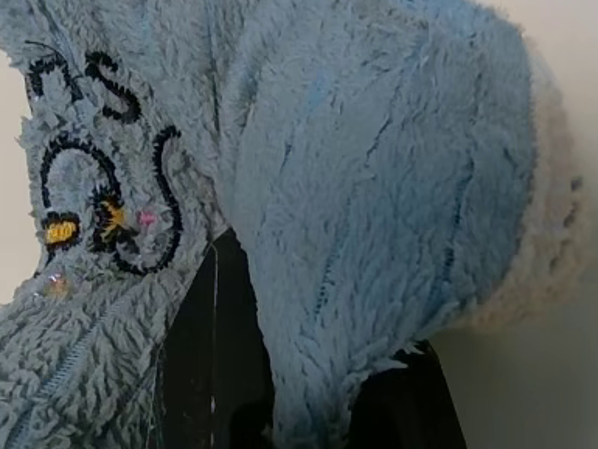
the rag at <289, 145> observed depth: 8.9cm
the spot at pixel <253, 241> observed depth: 9.2cm
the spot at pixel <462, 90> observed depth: 8.6cm
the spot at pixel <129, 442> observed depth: 9.7cm
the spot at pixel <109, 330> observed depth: 10.5cm
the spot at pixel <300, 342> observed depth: 8.2cm
